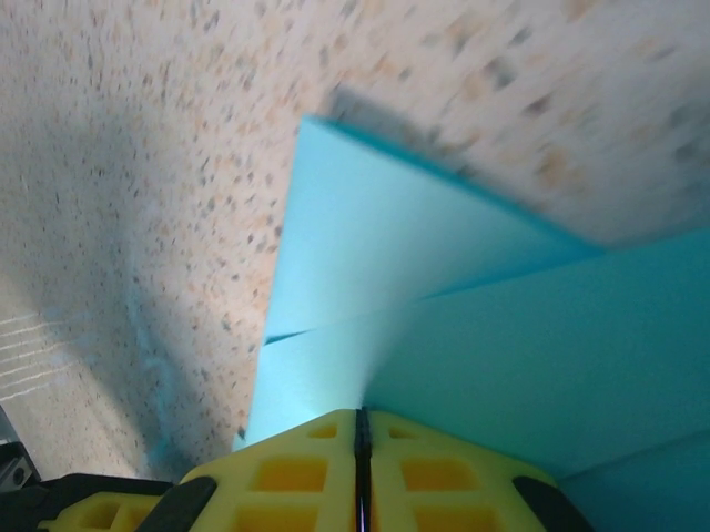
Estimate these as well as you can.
Prompt: how far away is pixel column 473, row 185 from the camera in this shot
A rough figure will do.
Response: Pixel column 473, row 185 lies at roughly 7 cm from the camera.

Prompt: Pixel column 538, row 394 vs pixel column 300, row 63: is the first one farther from the camera? Answer yes or no.
Response: no

Prompt: Estimate depth: pixel column 445, row 133. A rough figure will do.
Response: The camera is separated from pixel column 445, row 133 by 7 cm.

Prompt: Estimate how far from the lens pixel column 315, row 351 is. A rough figure will do.
Response: From the viewpoint of this photo, pixel column 315, row 351 is 10 cm away.

